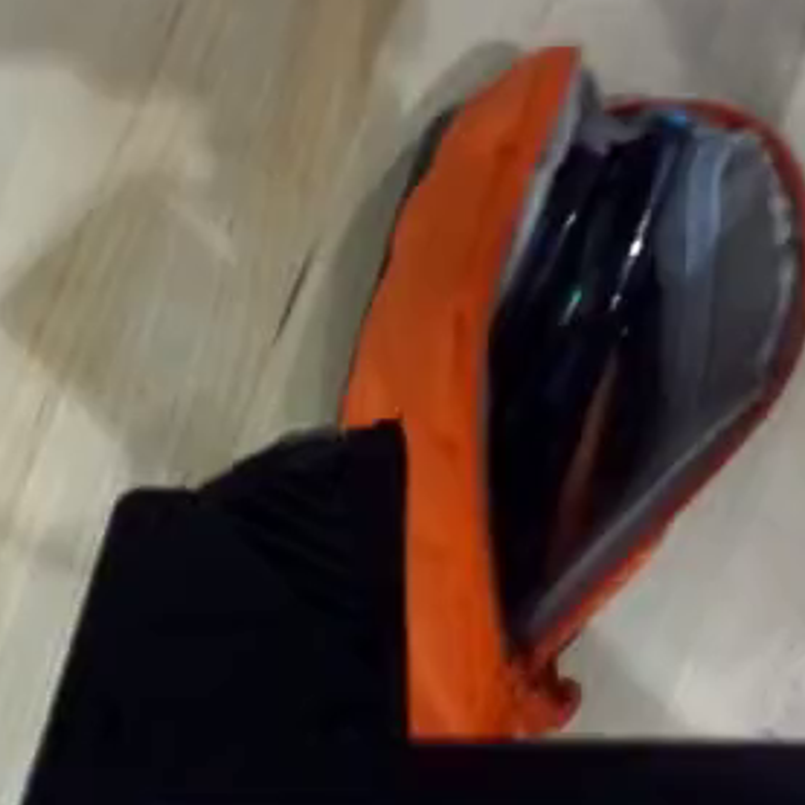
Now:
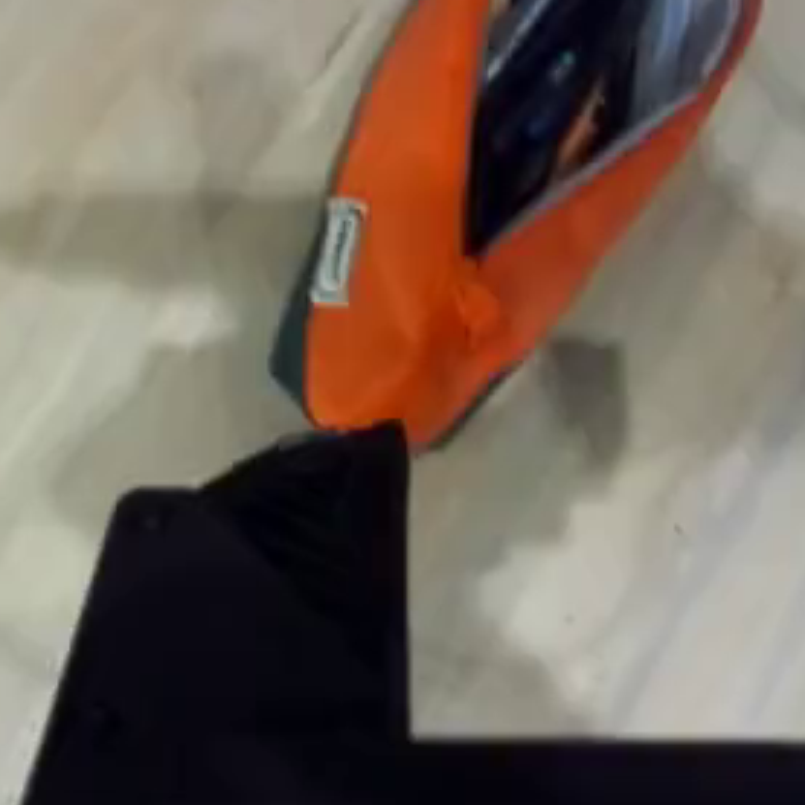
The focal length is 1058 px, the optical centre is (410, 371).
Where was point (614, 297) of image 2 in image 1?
hidden
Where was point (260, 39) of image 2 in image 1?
[203, 312]
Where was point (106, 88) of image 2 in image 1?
[34, 416]
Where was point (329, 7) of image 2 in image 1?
[279, 253]
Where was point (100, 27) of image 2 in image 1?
[10, 346]
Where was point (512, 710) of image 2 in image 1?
out of view
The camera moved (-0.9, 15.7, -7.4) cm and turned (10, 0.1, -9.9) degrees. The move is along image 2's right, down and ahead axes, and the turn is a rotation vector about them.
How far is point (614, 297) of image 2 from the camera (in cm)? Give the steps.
Same point in image 1: hidden, so can't triangulate
Depth by eye ≈ 43.5 cm
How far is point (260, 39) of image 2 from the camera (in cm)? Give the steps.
Same point in image 1: (203, 312)
Lens distortion: small
Without the rotation = (203, 312) rotated by (-10, -0.1, 9.9) degrees = (198, 461)
Shift in y = 461 − 39 = 422 px
Pixels from centre = 461 − 371 = 90 px
Depth = (focal length × move down − pixels from centre × move ahead) ÷ shift = (1058 × 15.7 − 90 × (-7.4)) ÷ 422 = (16610.6 − (-666)) ÷ 422 = 17276.6 ÷ 422 = 40.9 cm
